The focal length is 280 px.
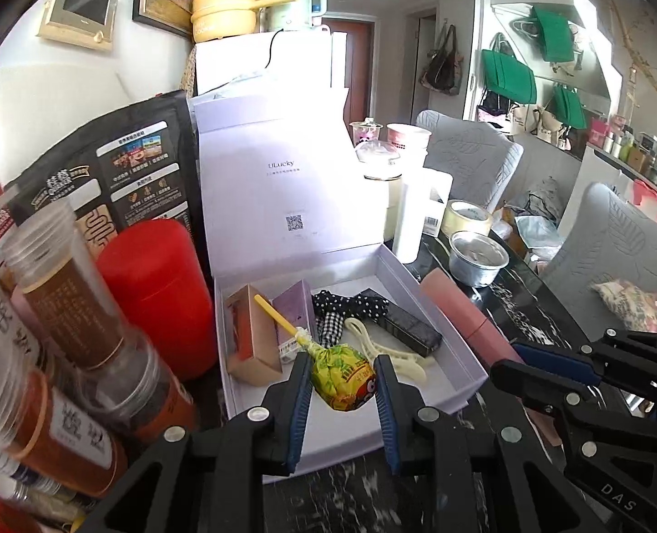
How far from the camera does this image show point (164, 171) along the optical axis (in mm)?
261

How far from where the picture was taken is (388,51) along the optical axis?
2.557m

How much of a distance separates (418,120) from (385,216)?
598 mm

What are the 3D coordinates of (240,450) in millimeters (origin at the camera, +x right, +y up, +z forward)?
(-24, -47, 58)

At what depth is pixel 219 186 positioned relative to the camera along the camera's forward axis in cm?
33.4

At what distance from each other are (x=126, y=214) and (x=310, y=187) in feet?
0.756

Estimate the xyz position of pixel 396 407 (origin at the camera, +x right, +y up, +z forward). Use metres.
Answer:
(0.022, -0.045, 0.079)

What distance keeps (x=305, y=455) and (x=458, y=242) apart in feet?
1.225

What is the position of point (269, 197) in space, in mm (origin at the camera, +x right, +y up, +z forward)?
(-76, 89, 344)

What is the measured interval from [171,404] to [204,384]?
8.5cm

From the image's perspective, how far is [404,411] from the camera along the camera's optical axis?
0.077m

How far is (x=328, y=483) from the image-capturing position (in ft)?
0.609

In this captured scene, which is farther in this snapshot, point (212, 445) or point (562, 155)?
point (562, 155)

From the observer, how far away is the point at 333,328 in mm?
291

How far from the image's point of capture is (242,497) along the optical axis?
0.043m

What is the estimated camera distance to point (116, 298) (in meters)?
0.172

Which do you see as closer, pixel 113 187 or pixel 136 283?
pixel 136 283

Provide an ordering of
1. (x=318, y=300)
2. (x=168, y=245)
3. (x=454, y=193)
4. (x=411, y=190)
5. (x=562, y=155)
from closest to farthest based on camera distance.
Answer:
(x=168, y=245) → (x=318, y=300) → (x=411, y=190) → (x=454, y=193) → (x=562, y=155)

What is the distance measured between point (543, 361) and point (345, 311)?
0.223 meters

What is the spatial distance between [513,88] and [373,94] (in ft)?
7.606

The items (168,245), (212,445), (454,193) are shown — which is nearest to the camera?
(212,445)

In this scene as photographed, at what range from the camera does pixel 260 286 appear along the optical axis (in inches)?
13.30

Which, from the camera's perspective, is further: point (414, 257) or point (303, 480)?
point (414, 257)
